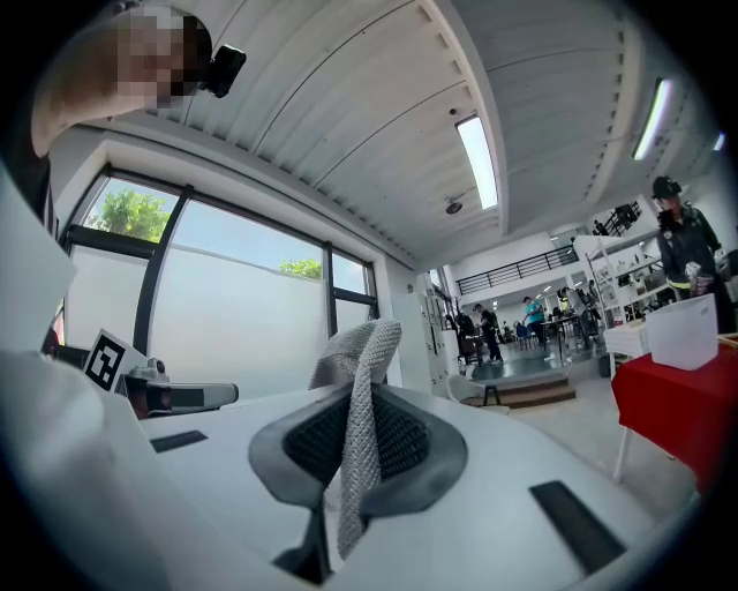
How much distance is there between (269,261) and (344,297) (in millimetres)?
1024

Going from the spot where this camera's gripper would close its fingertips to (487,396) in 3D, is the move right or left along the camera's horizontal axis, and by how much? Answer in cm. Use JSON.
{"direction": "right", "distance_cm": 121.9}

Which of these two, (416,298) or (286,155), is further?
(416,298)

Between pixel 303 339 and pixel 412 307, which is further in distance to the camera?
pixel 412 307

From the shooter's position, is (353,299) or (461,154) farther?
(353,299)

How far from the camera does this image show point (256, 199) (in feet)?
4.543

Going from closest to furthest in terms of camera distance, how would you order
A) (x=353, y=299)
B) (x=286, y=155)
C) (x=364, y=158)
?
(x=286, y=155)
(x=364, y=158)
(x=353, y=299)

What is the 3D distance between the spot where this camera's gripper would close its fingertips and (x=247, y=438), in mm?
72

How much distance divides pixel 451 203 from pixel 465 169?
492mm

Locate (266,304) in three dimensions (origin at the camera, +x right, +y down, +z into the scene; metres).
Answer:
(-0.913, 0.044, 1.507)

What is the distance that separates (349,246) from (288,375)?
1.825m

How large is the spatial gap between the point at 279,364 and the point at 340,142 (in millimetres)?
2106

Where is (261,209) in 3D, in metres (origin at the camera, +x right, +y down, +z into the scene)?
(-1.061, -0.924, 1.522)

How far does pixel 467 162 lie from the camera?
1466 millimetres

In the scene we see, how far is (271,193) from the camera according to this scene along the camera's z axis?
140.9 centimetres

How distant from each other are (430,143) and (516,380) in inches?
143.05

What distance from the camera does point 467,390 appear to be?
1.480m

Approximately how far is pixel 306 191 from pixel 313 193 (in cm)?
9.0

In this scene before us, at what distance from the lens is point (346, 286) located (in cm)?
245.8

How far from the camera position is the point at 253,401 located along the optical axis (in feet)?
3.894

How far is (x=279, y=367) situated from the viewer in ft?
4.764

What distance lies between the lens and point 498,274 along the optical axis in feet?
15.346

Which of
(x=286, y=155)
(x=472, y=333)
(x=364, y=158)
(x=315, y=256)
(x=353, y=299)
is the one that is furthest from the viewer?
(x=472, y=333)

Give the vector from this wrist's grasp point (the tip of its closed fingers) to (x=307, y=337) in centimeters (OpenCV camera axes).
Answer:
(-59.6, 34.9, 165.8)

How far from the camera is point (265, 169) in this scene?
1.279 m

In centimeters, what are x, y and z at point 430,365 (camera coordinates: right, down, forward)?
(86.6, 86.4, 212.9)

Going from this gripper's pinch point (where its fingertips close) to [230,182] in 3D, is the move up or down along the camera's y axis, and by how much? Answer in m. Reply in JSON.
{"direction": "up", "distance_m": 1.068}
